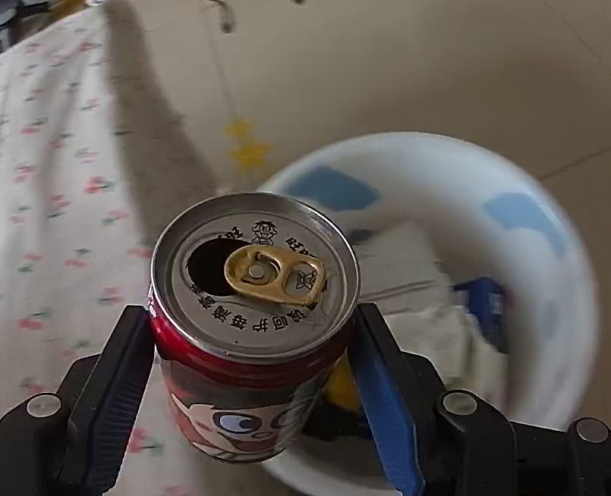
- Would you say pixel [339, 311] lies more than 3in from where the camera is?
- yes
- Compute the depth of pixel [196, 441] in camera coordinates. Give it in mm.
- ~130mm
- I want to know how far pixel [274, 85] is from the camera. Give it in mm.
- ~692mm
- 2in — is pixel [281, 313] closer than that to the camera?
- no
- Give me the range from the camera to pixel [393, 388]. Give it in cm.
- ~8.5cm
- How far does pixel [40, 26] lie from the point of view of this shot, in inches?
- ~36.7in
